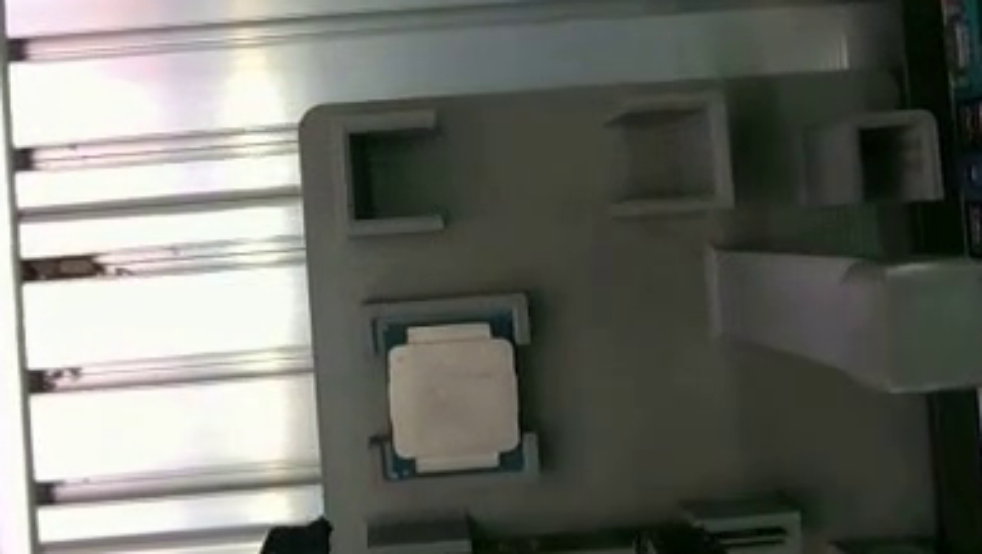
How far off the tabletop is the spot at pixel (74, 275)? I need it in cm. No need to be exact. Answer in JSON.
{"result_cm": 0}
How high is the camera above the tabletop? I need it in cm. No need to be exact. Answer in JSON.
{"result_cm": 37}
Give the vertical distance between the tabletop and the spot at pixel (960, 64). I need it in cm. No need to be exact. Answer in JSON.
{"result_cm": 3}
